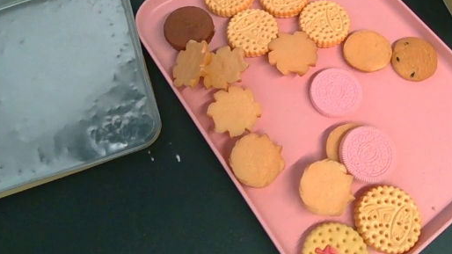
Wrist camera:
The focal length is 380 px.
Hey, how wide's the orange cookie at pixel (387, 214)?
About 4.8 centimetres
